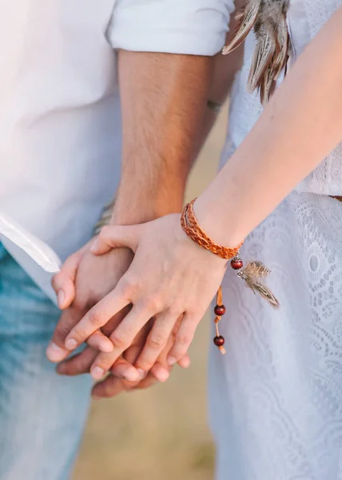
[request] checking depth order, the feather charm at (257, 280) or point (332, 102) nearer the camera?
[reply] Point (332, 102)
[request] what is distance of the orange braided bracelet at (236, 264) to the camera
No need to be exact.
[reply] 80 centimetres
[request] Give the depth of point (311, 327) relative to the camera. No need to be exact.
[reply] 79 centimetres
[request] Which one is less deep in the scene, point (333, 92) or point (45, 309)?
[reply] Point (333, 92)
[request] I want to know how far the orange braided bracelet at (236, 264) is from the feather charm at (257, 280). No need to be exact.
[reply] 3 centimetres
